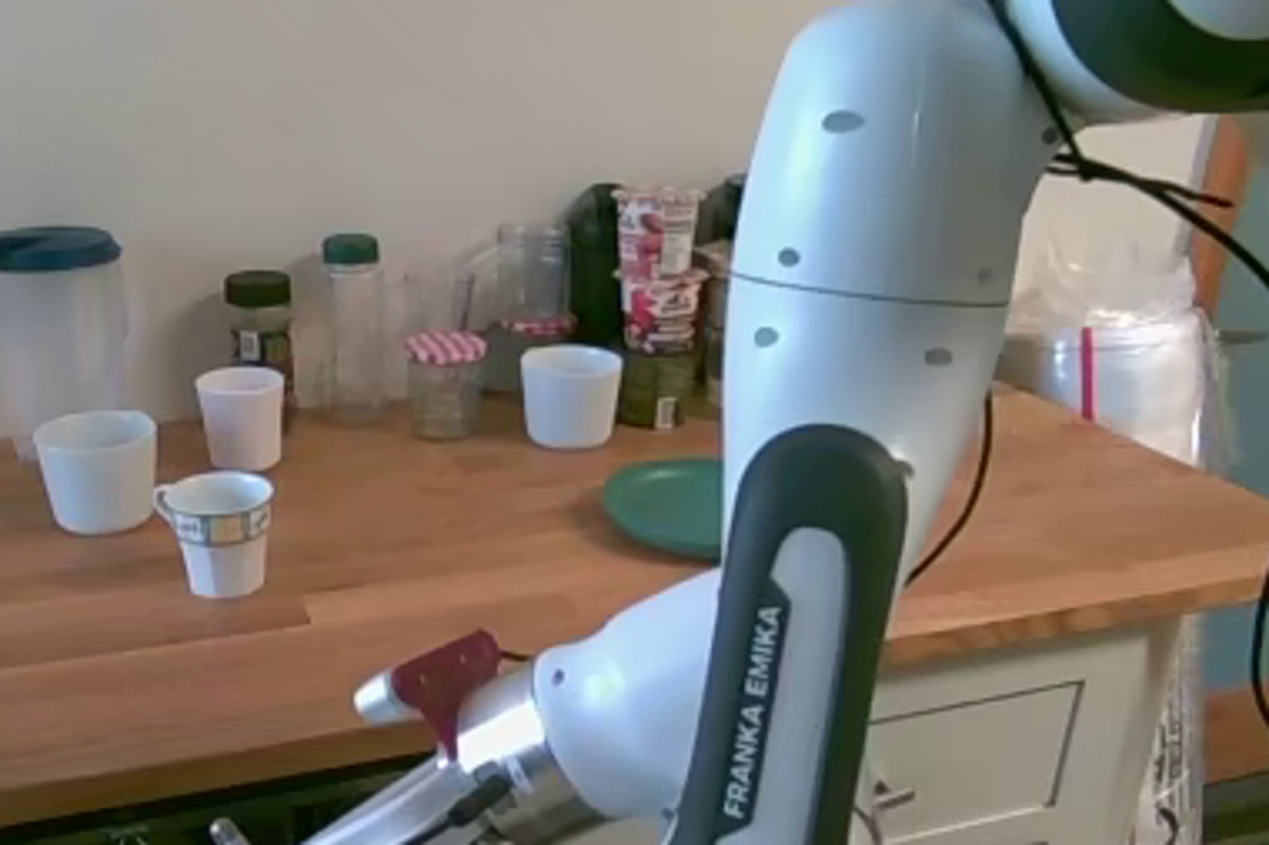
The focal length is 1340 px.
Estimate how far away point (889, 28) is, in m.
0.476
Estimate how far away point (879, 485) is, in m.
0.483
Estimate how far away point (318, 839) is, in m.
0.591
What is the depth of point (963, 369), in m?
0.502
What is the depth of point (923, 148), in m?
0.474
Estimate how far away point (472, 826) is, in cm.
61.2
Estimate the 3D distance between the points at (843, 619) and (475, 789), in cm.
19.2
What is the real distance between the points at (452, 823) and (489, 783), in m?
0.039
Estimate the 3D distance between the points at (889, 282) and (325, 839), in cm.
32.8
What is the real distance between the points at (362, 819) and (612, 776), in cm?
11.3
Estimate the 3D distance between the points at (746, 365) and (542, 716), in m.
0.184
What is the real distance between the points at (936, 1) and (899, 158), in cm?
6.3
